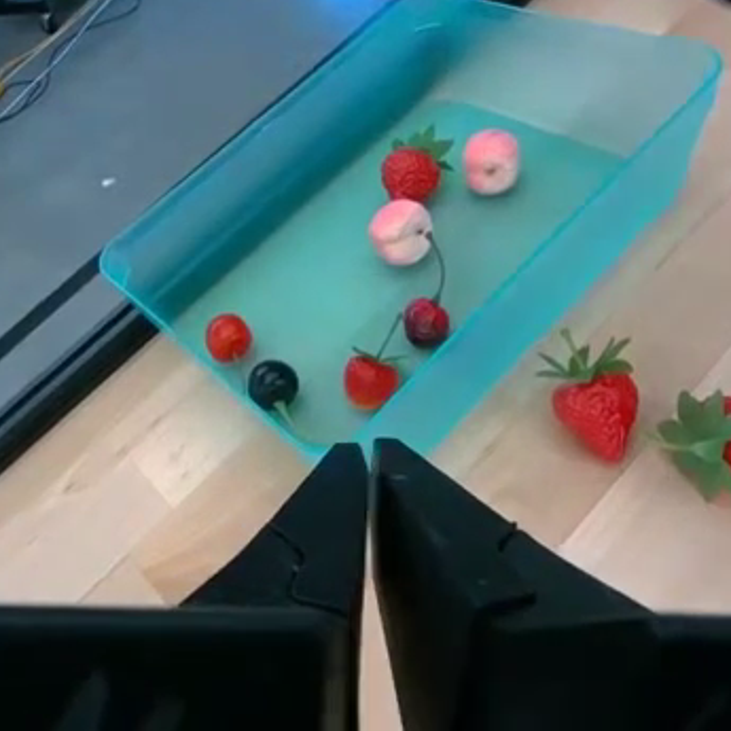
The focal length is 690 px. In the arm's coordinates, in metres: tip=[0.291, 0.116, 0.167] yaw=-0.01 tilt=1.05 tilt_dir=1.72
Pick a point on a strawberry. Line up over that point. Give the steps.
Strawberry: pixel (598, 395)
Where the gripper would land: (447, 716)
Error right in the picture ≈ 0.077 m
Error up in the picture ≈ 0.105 m
Picture right, in the arm's axes = (cos(yaw), sin(yaw)) = (cos(-0.01), sin(-0.01)) = (1.000, -0.010)
Picture up, in the arm's axes = (-sin(yaw), cos(yaw)) = (0.010, 1.000)
Move = error right × picture right + error up × picture up = 0.077 × (1.000, -0.010) + 0.105 × (0.010, 1.000) = (0.078, 0.104) m
Target = tip + move = (0.291, 0.116) + (0.078, 0.104) = (0.369, 0.220) m
Distance to move = √(0.078² + 0.104²) = 0.130 m
Lined up already (within 0.02 m)? 0.130 ≥ 0.02, so no
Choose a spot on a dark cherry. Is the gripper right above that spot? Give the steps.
Dark cherry: pixel (272, 382)
Where the gripper would land: (447, 716)
Error right in the picture ≈ -0.061 m
Error up in the picture ≈ 0.146 m
Picture right, in the arm's axes = (cos(yaw), sin(yaw)) = (cos(-0.01), sin(-0.01)) = (1.000, -0.010)
Picture up, in the arm's axes = (-sin(yaw), cos(yaw)) = (0.010, 1.000)
Move = error right × picture right + error up × picture up = -0.061 × (1.000, -0.010) + 0.146 × (0.010, 1.000) = (-0.060, 0.147) m
Target = tip + move = (0.291, 0.116) + (-0.060, 0.147) = (0.231, 0.263) m
Distance to move = √((-0.060)² + 0.147²) = 0.159 m
Lined up (within 0.02 m)? 0.159 ≥ 0.02, so no
